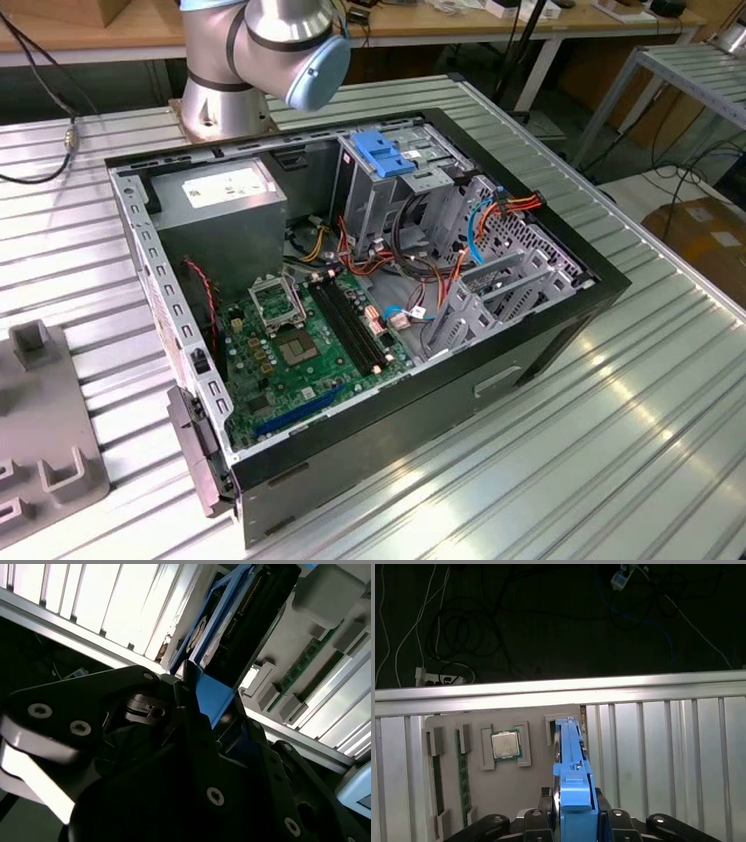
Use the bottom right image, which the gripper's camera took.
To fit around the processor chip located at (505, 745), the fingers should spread 1.4 inches.
